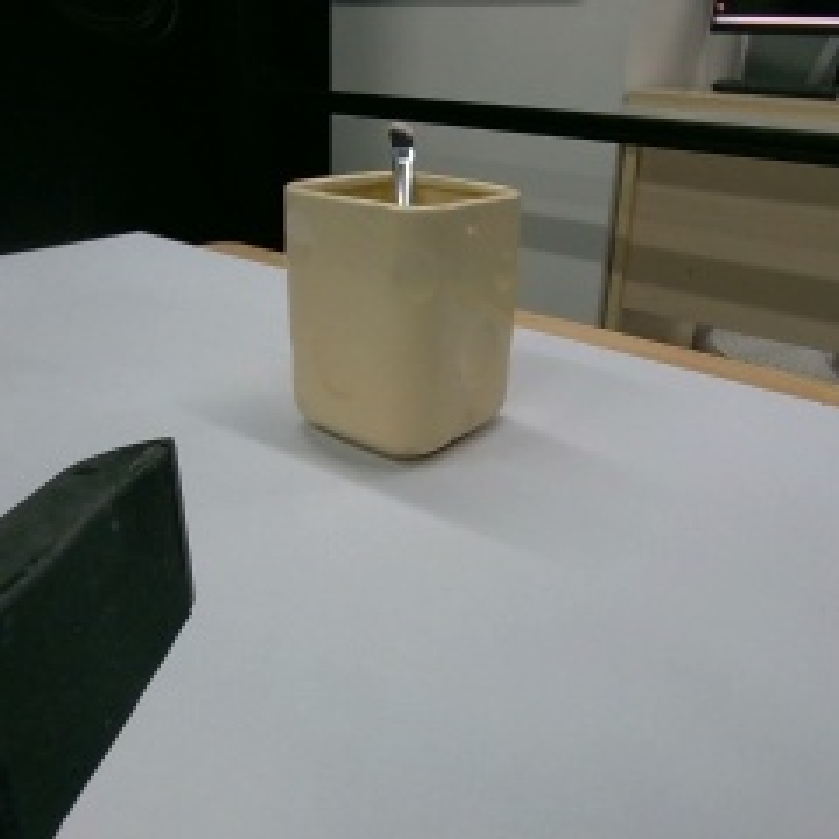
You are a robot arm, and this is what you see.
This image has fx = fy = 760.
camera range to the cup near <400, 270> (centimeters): 29
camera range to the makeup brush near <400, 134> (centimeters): 36
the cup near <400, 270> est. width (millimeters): 95
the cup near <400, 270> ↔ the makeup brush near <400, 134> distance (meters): 0.11
